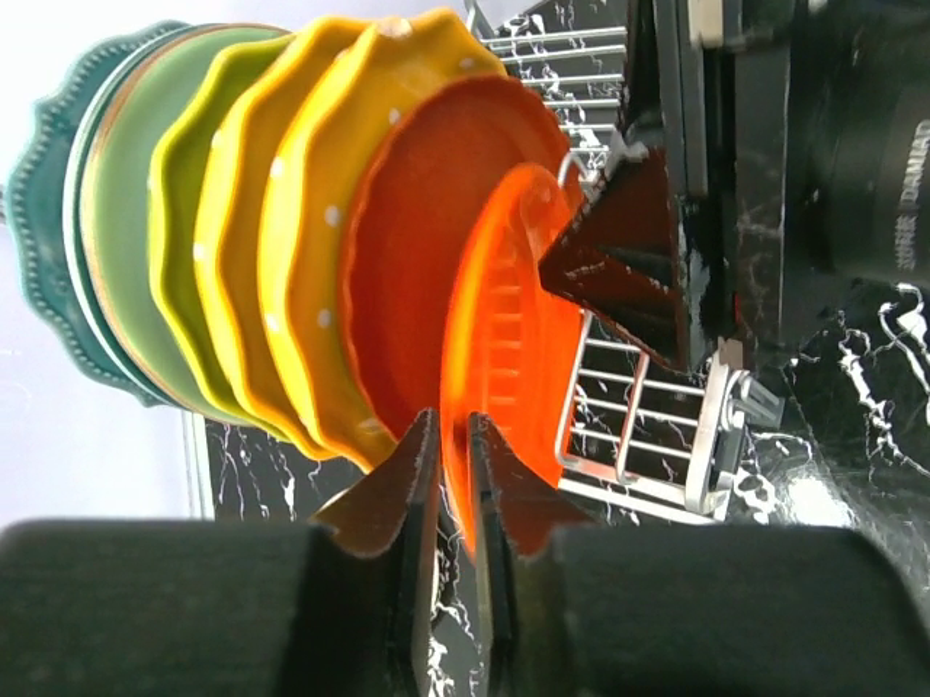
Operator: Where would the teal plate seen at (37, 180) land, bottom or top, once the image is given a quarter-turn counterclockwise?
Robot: bottom
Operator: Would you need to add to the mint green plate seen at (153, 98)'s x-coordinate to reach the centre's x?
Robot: yes
